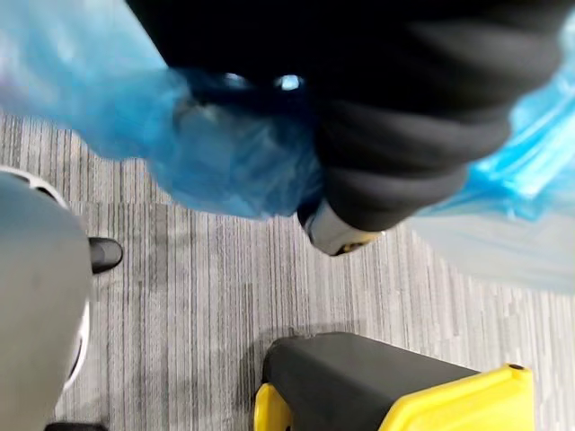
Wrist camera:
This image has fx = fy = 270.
Which one is more in the foreground, the spot at (475,407) or the spot at (441,206)? Tell me briefly. The spot at (441,206) is closer.
How far is the spot at (441,206) located from the spot at (52,81)? Tell me briefly. 13.6 cm or so.
Can you tell how far the spot at (476,384) is from the camera? Tell me briefly. Its depth is about 34.7 cm.
please estimate depth for the spot at (250,289)
Tell me briefly. 63.4 cm, roughly.
Say whether the spot at (383,401) sits closer to the lens than the spot at (52,81) does. nope
What distance is the spot at (528,329) from the camera at? Tell me briefly. The camera is 133.1 cm from the spot at (528,329).
